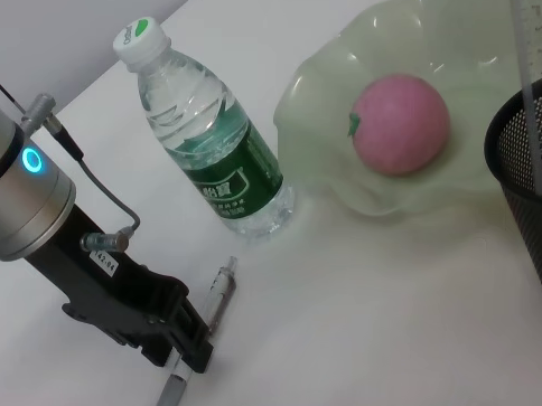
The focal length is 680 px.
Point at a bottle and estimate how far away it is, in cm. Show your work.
Pixel: (208, 148)
Opposite edges: (130, 25), (276, 229)
Size in the image = √((276 − 130)² + (229 − 25)²) = 251 px
True size ≈ 17.8 cm
Distance from the camera = focal length × true size / size in the image = 680 × 17.8 / 251 = 48.2 cm
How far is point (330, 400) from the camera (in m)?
0.374
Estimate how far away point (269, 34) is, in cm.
70.5
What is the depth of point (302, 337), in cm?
41.4
